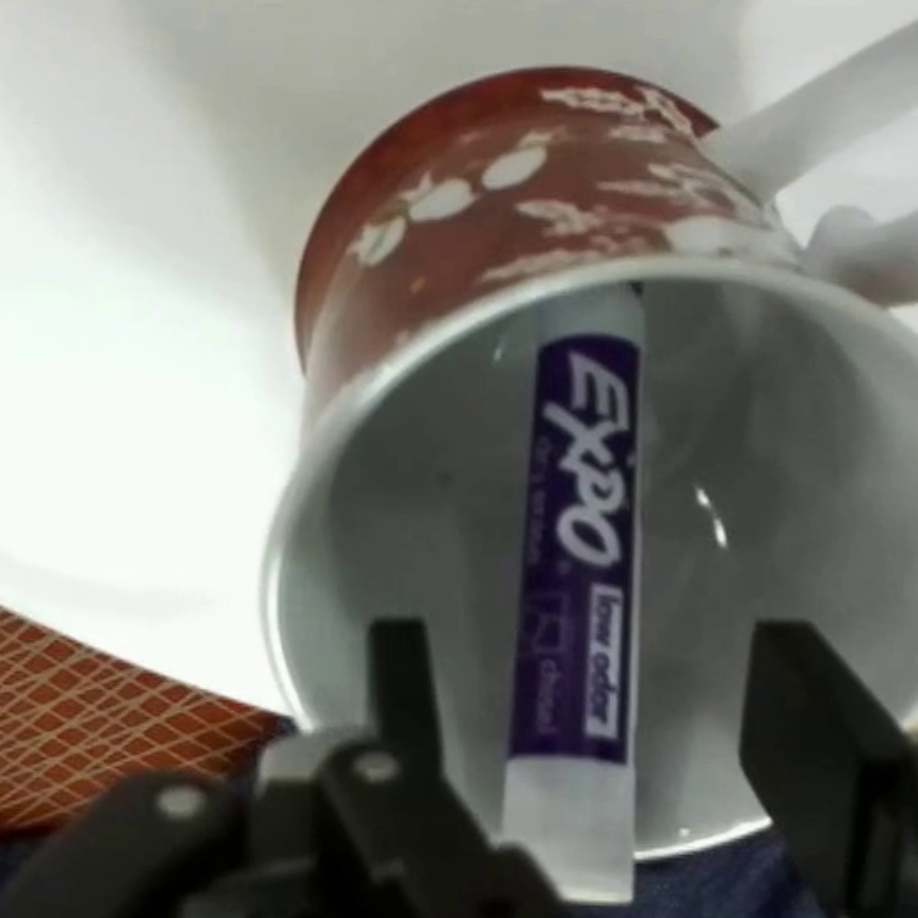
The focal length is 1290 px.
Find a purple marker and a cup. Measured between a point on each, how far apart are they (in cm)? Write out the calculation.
Purple marker: at (572, 781), depth ≈ 16.7 cm
Cup: at (556, 183), depth ≈ 16.7 cm
Difference across the image ≈ 7.7 cm
Depth difference = 16.7 − 16.7 = 0.0 cm
Distance = √(difference across the image² + depth difference²) = √(7.7² + 0.0²) = 7.7 cm
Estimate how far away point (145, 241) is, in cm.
22.9
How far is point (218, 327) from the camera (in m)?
0.24
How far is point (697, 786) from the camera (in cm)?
19.5
